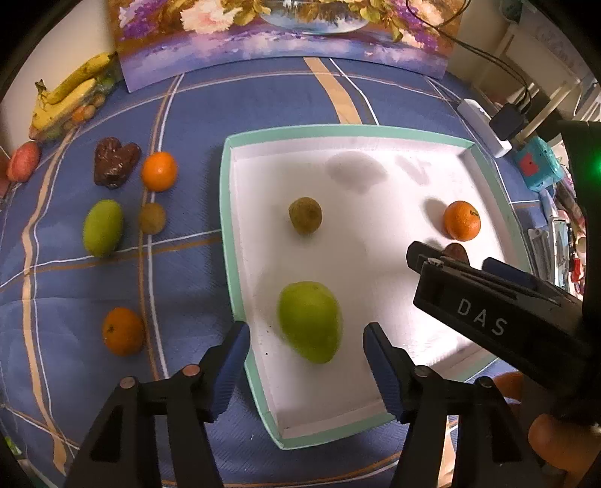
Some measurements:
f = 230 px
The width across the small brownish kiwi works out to 2.3 cm.
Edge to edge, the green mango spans 3.8 cm.
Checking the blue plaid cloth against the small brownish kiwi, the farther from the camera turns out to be the blue plaid cloth.
